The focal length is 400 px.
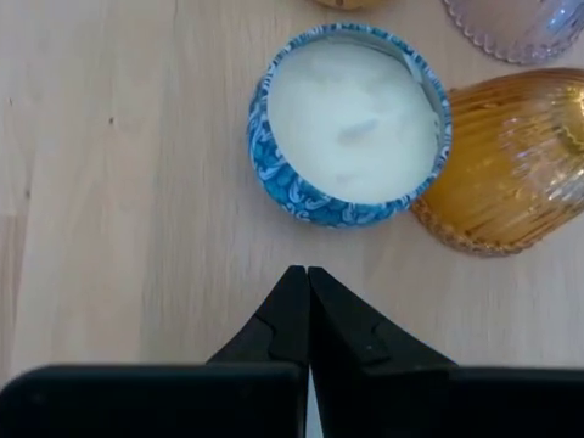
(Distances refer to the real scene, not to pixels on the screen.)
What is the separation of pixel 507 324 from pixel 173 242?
12.6 centimetres

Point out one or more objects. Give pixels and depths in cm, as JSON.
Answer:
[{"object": "amber holder", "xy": [517, 158], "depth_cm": 12.4}, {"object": "blue-patterned round holder", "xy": [348, 128], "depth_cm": 12.3}]

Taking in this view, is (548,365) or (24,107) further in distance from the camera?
(24,107)

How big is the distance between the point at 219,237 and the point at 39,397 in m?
0.103

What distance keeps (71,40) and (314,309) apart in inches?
11.66

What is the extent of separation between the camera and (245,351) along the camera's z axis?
0.062m

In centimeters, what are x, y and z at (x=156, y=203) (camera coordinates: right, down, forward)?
(-4.6, -0.5, 13.3)

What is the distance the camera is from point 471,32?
169mm

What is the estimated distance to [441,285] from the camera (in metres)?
0.149

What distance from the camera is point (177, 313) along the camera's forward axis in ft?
0.419

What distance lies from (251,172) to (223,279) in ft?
0.128

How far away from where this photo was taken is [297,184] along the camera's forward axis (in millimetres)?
109

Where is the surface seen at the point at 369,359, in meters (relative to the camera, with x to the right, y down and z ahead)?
(0.012, 0.022, 0.062)

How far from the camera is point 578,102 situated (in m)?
0.112

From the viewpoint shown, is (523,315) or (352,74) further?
(523,315)

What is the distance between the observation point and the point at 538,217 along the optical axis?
138 mm

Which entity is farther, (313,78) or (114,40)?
(114,40)

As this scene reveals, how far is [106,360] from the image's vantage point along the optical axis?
24.7 centimetres
